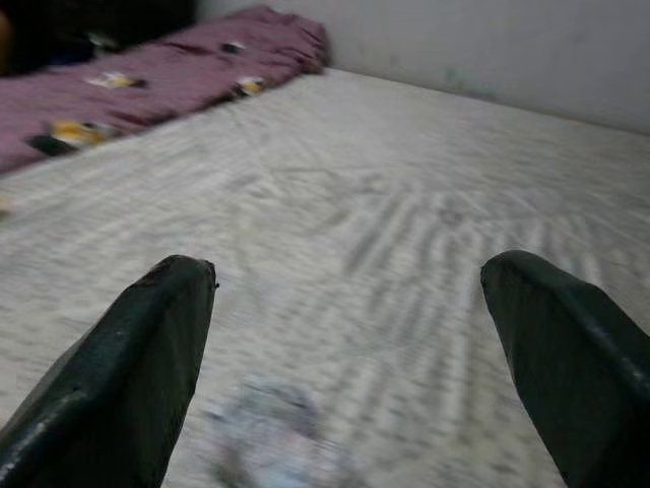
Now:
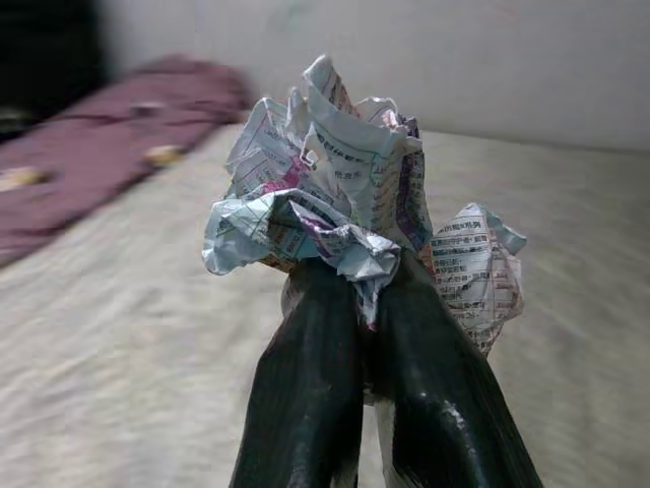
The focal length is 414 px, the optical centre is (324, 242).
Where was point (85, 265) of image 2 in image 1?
[180, 151]
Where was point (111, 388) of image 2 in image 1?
[215, 237]
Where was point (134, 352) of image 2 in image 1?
[235, 216]
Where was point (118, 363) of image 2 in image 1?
[220, 221]
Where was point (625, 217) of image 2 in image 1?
out of view
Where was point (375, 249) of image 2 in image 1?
out of view
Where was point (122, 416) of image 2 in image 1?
[228, 258]
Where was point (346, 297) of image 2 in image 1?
on the gripper
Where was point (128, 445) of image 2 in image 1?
[237, 279]
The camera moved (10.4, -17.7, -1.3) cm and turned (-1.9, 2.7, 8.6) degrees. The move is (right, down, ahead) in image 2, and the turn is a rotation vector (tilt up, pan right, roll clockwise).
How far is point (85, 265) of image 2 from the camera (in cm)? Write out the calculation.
Same point in image 1: (180, 151)
Lens distortion: small
Corrected for the turn = (180, 151) rotated by (1.9, -2.7, -8.6) degrees = (143, 159)
Parallax in y = 159 - 265 = -106 px
Pixels from centre = 159 - 242 = -83 px
Depth = (focal length × move down - pixels from centre × move ahead) / parallax = (414 × (-17.7) - (-83) × (-1.3)) / (-106) = (-7327.8 - 107.9) / (-106) = -7435.7 / (-106) = 70.1 cm
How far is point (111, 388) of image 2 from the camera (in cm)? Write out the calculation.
Same point in image 1: (215, 237)
Lens distortion: small
Corrected for the turn = (215, 237) rotated by (1.9, -2.7, -8.6) degrees = (193, 241)
Parallax in y = 241 - 388 = -147 px
Pixels from centre = 241 - 242 = -1 px
Depth = (focal length × move down - pixels from centre × move ahead) / parallax = (414 × (-17.7) - (-1) × (-1.3)) / (-147) = (-7327.8 - 1.3) / (-147) = -7329.1 / (-147) = 49.9 cm
